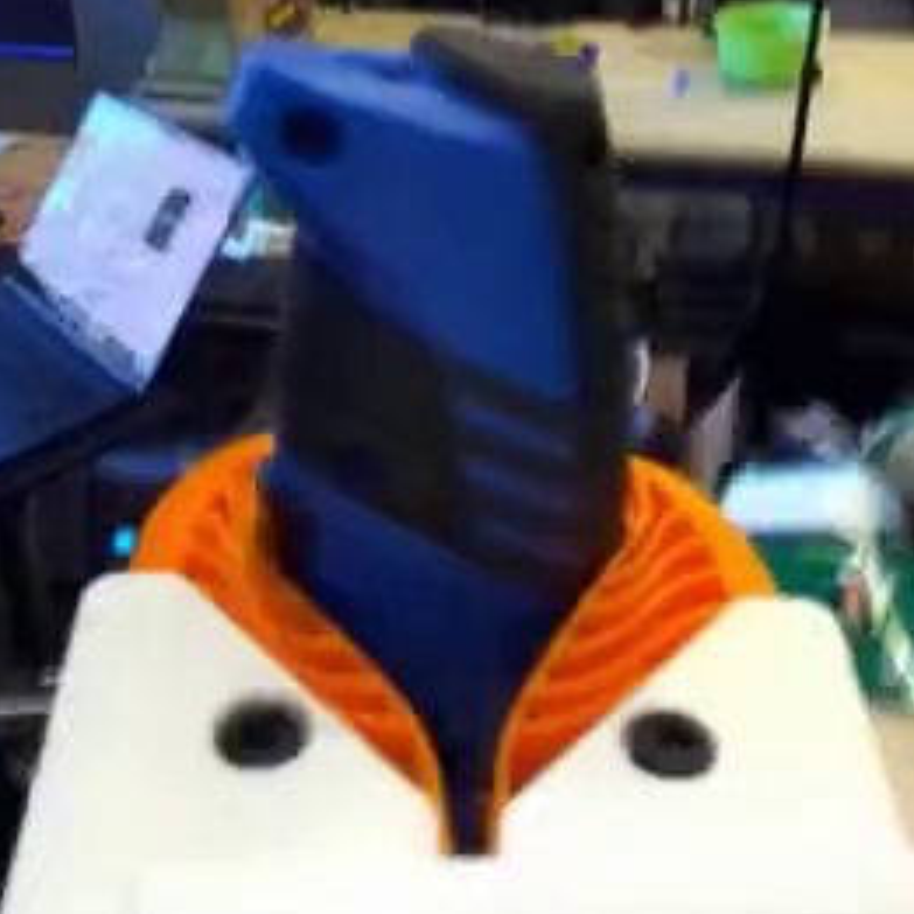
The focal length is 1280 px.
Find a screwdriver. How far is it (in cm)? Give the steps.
Pixel: (446, 358)
Endpoints: (272, 458), (628, 427)
Apparent size = √((628 - 272)² + (458 - 427)²) = 357 px
Physical size ≈ 4.7 cm
Depth = focal length · physical size / apparent size = 1280 · 4.7 / 357 = 16.9 cm
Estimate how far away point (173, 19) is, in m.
2.460
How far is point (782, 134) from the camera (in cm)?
219.8
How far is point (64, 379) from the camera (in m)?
1.108
